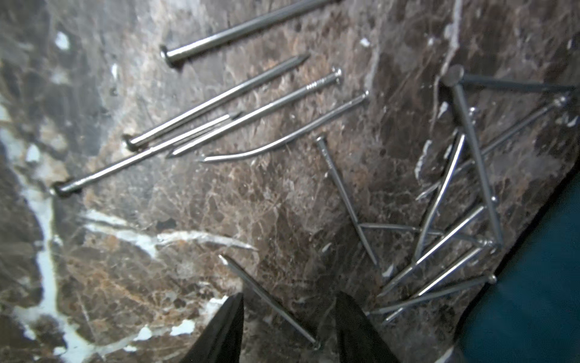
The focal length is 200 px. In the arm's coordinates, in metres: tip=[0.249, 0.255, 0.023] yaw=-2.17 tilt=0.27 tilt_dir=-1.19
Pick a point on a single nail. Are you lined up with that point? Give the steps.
Single nail: at (270, 299)
Spot straight below the gripper: (285, 285)
Gap right in the image ~ -0.008 m
Gap up in the image ~ -0.008 m
Image right, in the arm's axes = (cos(yaw), sin(yaw)) = (cos(-2.17), sin(-2.17)) = (-0.564, -0.826)
Image up, in the arm's axes = (-sin(yaw), cos(yaw)) = (0.826, -0.564)
Move = gap right * image right + gap up * image up = -0.008 * (-0.564, -0.826) + (-0.008) * (0.826, -0.564) = (-0.002, 0.011) m
New position = tip + move = (0.249, 0.255) + (-0.002, 0.011) = (0.247, 0.266) m
Length of the move = sqrt((-0.002)**2 + 0.011**2) = 0.011 m
Lined up (within 0.02 m)? 0.011 < 0.02, so yes
